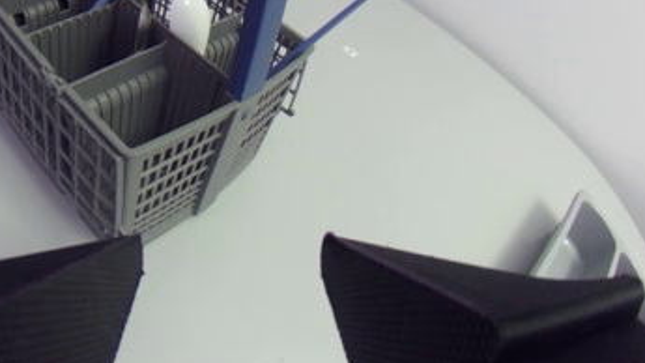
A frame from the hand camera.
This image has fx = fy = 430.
Measured from the camera, the spot at pixel (0,152) is 9.7 inches away.
Measured from the camera, the spot at pixel (458,171) is 17.9 inches away.
Measured from the camera, the spot at pixel (294,206) is 13.2 inches away.
Measured from the camera, the spot at pixel (425,292) is 2.8 inches away.
Measured from the camera, the spot at pixel (537,253) is 17.1 inches away.
Measured from the camera, the spot at pixel (460,319) is 2.4 inches away.
Along the camera's viewing axis, the spot at pixel (264,354) is 10.1 inches out.
Going straight from the spot at pixel (0,152) to the spot at pixel (458,171) covers 17.2 inches.
